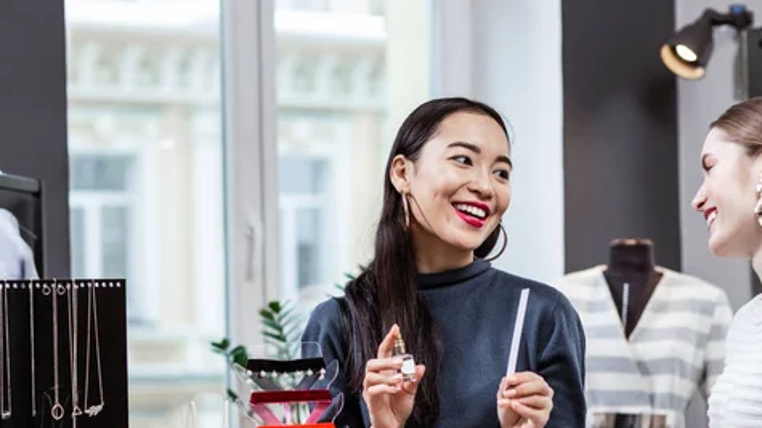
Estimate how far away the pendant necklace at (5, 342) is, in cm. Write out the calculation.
Edge pixels: (2, 285), (7, 419)
Real size ≈ 16.3 cm
Size in pixels = √((7 − 2)² + (419 − 285)²) = 134 px
Focal length ≈ 2330 px
Distance from the camera = focal length × real size ÷ size in pixels = 2330 × 16.3 ÷ 134 = 283.4 cm
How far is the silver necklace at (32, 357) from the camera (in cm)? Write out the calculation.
Edge pixels: (31, 281), (34, 417)
Real size ≈ 16.7 cm
Size in pixels = √((34 − 31)² + (417 − 281)²) = 136 px
Distance from the camera = focal length × real size ÷ size in pixels = 2330 × 16.7 ÷ 136 = 286.1 cm
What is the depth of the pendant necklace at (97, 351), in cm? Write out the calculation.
Edge pixels: (94, 281), (94, 416)
Real size ≈ 16.7 cm
Size in pixels = 416 − 281 = 135 px
Distance from the camera = focal length × real size ÷ size in pixels = 2330 × 16.7 ÷ 135 = 288.2 cm
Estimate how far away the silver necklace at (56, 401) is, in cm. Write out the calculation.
Edge pixels: (57, 282), (56, 420)
Real size ≈ 16.9 cm
Size in pixels = √((57 − 56)² + (420 − 282)²) = 138 px
Distance from the camera = focal length × real size ÷ size in pixels = 2330 × 16.9 ÷ 138 = 285.3 cm
